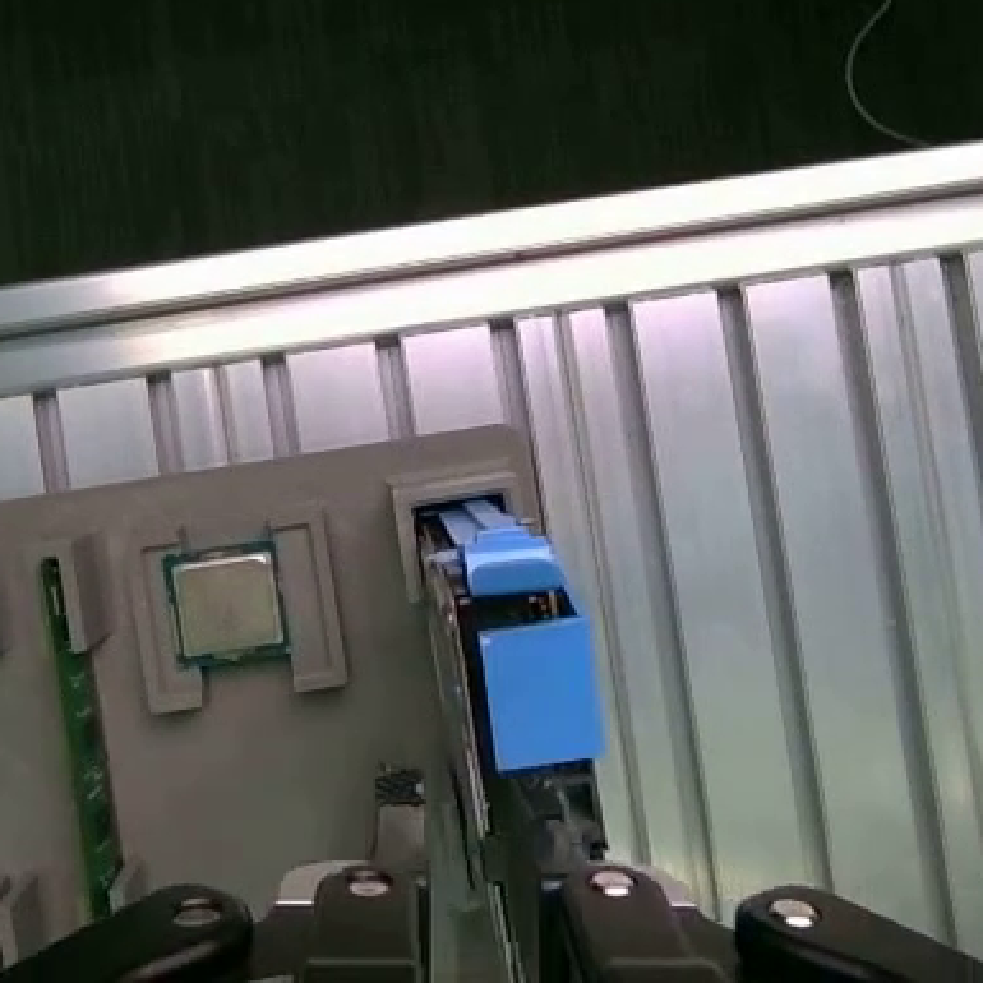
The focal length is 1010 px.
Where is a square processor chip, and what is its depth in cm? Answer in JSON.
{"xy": [223, 601], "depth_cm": 32.2}
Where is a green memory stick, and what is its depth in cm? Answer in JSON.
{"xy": [82, 726], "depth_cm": 31.5}
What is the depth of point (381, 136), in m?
1.165
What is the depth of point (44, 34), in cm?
116.5
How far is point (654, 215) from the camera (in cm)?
34.6
